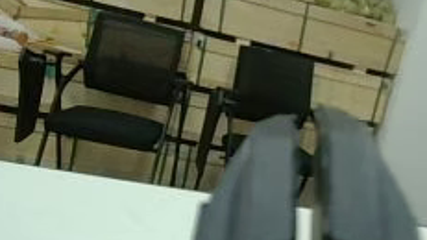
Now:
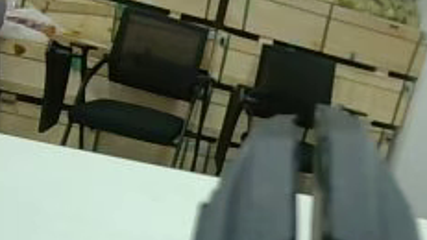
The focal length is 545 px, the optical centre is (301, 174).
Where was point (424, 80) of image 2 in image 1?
[401, 76]
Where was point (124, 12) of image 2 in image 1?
[98, 16]
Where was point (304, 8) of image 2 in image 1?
[279, 8]
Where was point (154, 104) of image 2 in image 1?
[132, 109]
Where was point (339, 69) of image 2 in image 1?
[317, 68]
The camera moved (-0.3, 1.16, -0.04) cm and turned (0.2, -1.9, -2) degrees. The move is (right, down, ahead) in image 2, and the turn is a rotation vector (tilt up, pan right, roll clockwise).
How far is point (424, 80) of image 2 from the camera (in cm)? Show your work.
In image 1: (401, 76)
Lens distortion: small
Without the rotation = (401, 76) rotated by (-0.2, 1.9, 2) degrees = (423, 81)
Shift in x = 423 - 424 = -1 px, too small to triangulate
Depth by eye ≈ 271.1 cm
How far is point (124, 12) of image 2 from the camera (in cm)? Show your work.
In image 1: (98, 16)
Lens distortion: small
Without the rotation = (98, 16) rotated by (-0.2, 1.9, 2) degrees = (124, 13)
Shift in y = 13 - 12 = 1 px, too small to triangulate
Depth by eye ≈ 263.5 cm
